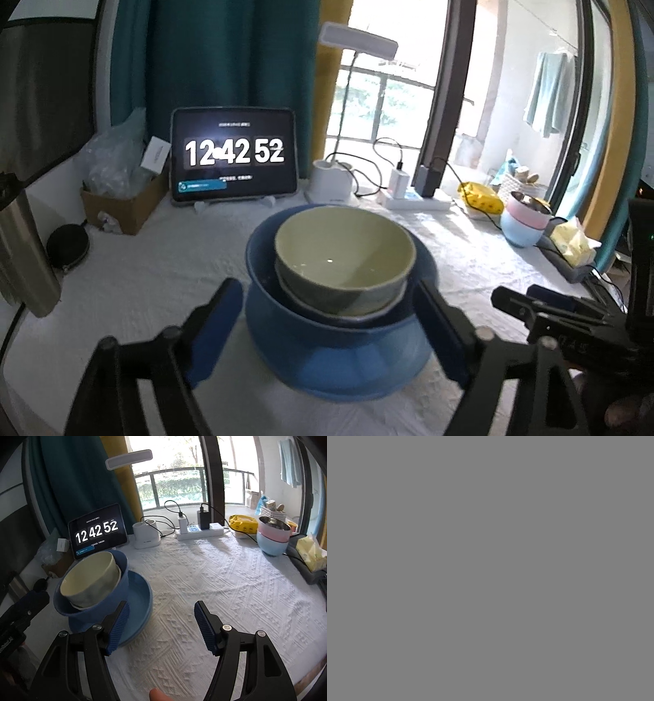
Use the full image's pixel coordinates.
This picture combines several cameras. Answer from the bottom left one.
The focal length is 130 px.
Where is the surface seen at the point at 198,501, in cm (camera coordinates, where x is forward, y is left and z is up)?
(176.3, -59.0, 110.1)

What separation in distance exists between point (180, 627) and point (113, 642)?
16.0cm

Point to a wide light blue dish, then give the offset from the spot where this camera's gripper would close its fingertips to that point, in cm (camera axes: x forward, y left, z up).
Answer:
(141, 597), offset (12.5, 4.4, -2.2)

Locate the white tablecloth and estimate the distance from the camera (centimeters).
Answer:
(224, 589), 24.9 centimeters

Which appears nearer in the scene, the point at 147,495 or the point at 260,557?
the point at 260,557

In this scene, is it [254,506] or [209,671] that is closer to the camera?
[209,671]

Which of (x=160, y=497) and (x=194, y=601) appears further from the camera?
(x=160, y=497)

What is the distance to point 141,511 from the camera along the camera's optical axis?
48.6 cm

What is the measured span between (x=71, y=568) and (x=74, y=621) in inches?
12.51

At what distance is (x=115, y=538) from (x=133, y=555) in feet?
0.386

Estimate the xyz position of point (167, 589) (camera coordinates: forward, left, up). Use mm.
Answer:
(283, -12, -45)

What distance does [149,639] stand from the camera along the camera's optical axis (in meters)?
0.196

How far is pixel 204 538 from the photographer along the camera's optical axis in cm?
42.4

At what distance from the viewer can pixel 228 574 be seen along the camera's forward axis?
0.279 m

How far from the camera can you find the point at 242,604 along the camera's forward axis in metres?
0.210

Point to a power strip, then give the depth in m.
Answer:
[200,531], 0.426 m

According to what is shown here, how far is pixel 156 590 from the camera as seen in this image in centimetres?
28.4

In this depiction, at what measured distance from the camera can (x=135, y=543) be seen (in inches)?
18.23

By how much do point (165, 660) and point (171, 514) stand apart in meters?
1.913

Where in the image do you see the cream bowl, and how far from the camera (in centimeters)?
(90,579), 23.0 centimeters

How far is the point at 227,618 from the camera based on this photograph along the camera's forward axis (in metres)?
0.197
